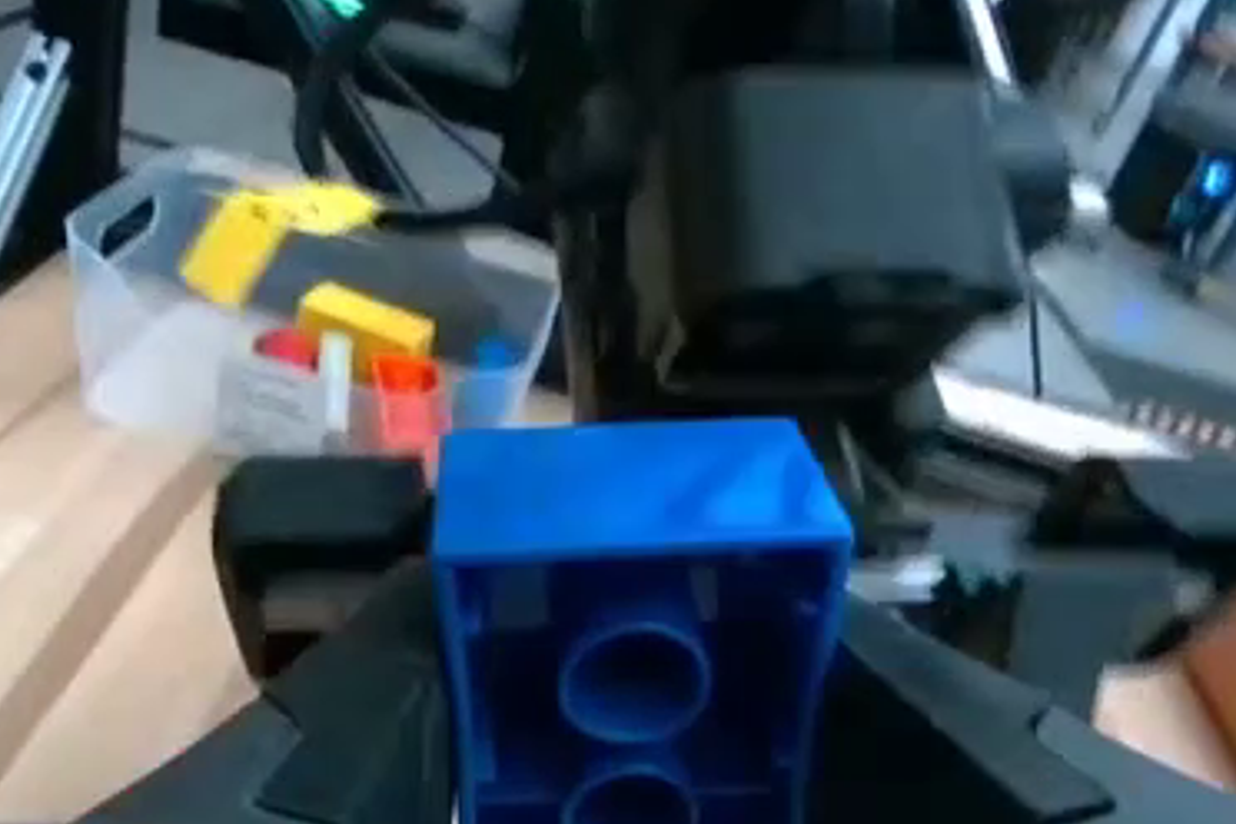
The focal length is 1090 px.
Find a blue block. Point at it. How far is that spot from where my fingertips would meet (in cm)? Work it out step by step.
Where the fingertips would meet: at (626, 615), depth ≈ 10.9 cm
Blue block: at (642, 543), depth ≈ 7.9 cm
Forward = object depth - fingertip depth = 7.9 - 10.9 = -3.0 cm
Right of the fingertips ≈ -0.2 cm
Down from the fingertips ≈ -1.0 cm
Distance = √(forward² + right² + down²) = √((-3.0)² + (-0.2)² + (-1.0)²) = 3.2 cm
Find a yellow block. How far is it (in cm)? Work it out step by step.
Location: (383, 327)
Opposite edges: (301, 307), (426, 354)
Span in pixels = √((426 - 301)² + (354 - 307)²) = 134 px
True span ≈ 6.4 cm
Depth = focal length × true span / span in pixels = 1090 × 6.4 / 134 = 52.1 cm
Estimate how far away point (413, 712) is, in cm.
7.7
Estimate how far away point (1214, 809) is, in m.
0.06
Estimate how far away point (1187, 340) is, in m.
3.57
